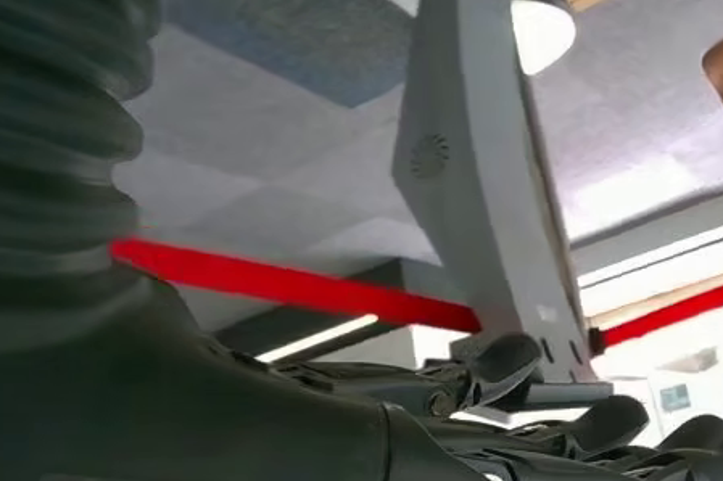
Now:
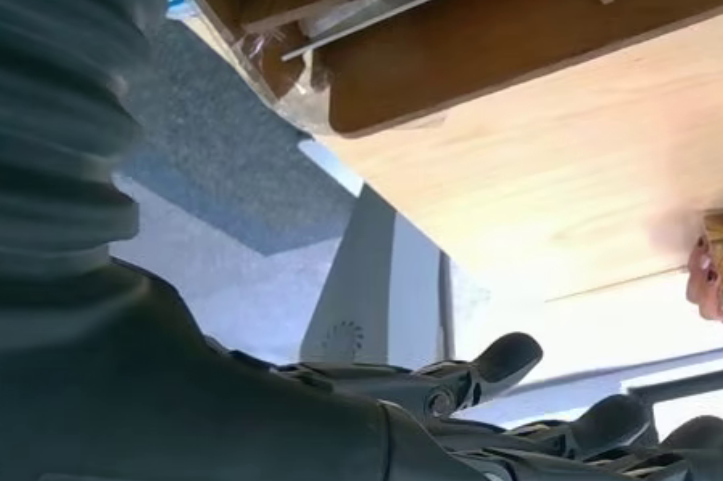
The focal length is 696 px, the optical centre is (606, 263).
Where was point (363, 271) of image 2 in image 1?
[435, 81]
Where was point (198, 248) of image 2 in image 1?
[285, 109]
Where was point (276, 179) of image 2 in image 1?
[334, 15]
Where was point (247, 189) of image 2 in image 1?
[312, 32]
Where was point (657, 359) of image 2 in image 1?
out of view
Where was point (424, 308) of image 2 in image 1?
[506, 116]
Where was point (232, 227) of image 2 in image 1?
[310, 80]
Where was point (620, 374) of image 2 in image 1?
out of view
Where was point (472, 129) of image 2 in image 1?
out of view
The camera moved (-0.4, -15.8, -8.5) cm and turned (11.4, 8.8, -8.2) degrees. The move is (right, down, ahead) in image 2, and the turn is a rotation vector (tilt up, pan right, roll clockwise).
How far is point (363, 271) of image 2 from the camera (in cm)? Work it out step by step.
Match in image 1: (435, 81)
Lens distortion: small
Corrected for the turn = (435, 81) rotated by (-11.4, -8.8, 8.2) degrees = (344, 188)
Shift in y = 188 - 271 = -83 px
Pixels from centre = 188 - 263 = -75 px
Depth = (focal length * move down - pixels from centre * move ahead) / shift = (696 * (-15.8) - (-75) * (-8.5)) / (-83) = (-10996.8 - 637.5) / (-83) = -11634.3 / (-83) = 140.2 cm
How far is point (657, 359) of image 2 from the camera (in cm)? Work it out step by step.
Match in image 1: out of view, so can't triangulate
Estimated depth ≈ 342.4 cm
